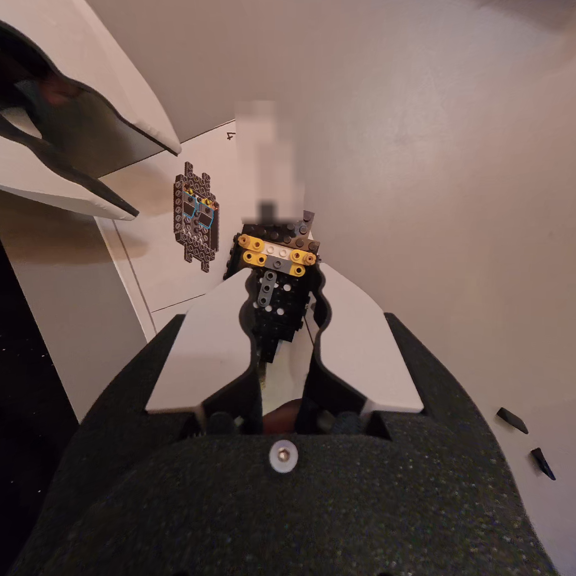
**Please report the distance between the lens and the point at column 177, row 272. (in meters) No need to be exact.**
It's 0.16 m away.

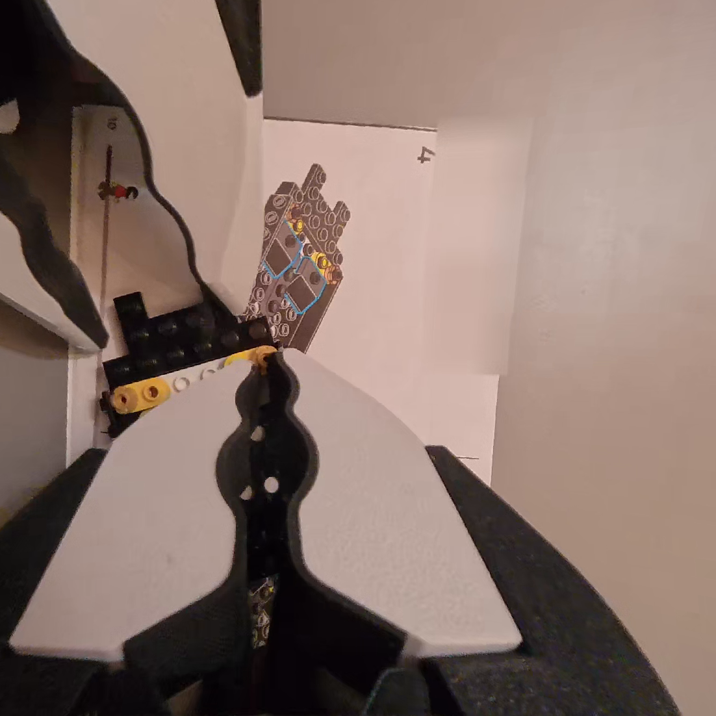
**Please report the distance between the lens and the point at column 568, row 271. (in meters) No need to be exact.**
It's 0.17 m away.

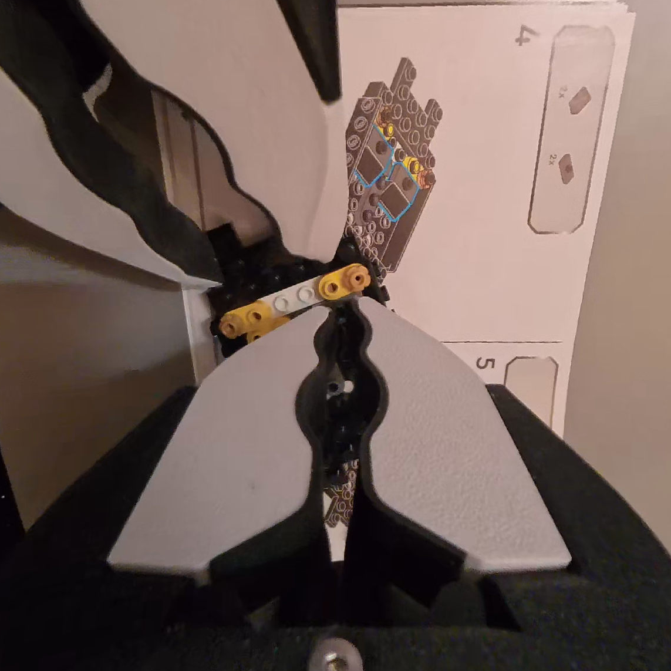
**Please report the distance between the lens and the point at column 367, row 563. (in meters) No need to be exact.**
It's 0.18 m away.

